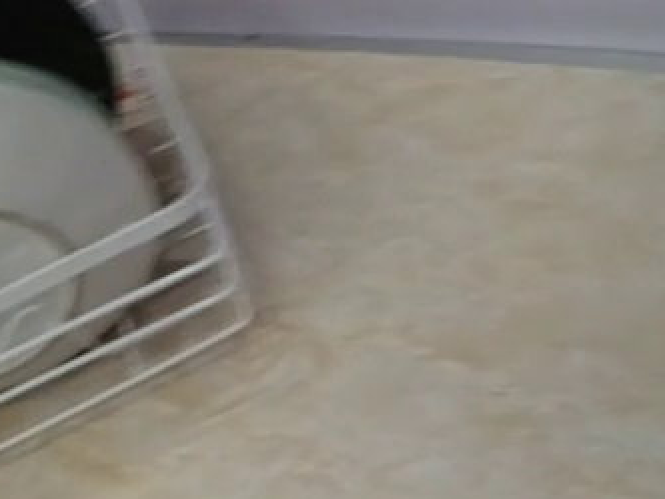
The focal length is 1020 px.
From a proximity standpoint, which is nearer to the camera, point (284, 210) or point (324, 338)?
point (324, 338)

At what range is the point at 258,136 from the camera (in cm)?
63.7

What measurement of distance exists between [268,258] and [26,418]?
158mm

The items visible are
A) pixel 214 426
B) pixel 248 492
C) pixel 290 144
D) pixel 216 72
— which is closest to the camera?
pixel 248 492

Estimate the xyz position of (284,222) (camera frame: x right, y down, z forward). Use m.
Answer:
(-0.027, -0.015, 0.572)

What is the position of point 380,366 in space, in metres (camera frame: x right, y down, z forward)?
(0.023, 0.055, 0.479)

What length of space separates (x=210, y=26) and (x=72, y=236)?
0.365m

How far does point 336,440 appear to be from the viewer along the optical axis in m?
0.458

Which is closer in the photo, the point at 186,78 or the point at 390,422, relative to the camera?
the point at 390,422

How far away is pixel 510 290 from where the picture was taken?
1.597 feet

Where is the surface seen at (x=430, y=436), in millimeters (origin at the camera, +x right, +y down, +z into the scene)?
(43, 82, 444)

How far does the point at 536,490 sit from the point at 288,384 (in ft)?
0.449

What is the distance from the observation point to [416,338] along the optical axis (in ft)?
1.589

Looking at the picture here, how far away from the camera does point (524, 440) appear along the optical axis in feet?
1.401

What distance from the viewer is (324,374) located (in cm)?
48.7

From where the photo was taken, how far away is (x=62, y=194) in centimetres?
43.3

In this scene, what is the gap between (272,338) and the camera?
514 mm

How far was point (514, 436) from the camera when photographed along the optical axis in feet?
1.411

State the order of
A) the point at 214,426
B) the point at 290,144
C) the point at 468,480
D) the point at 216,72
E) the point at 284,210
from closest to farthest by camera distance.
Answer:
the point at 468,480, the point at 214,426, the point at 284,210, the point at 290,144, the point at 216,72

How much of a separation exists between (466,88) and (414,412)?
23.0 cm

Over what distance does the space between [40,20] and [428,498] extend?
0.310 meters

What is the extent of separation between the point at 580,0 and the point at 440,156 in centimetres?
13.3

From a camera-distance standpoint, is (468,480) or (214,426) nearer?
(468,480)
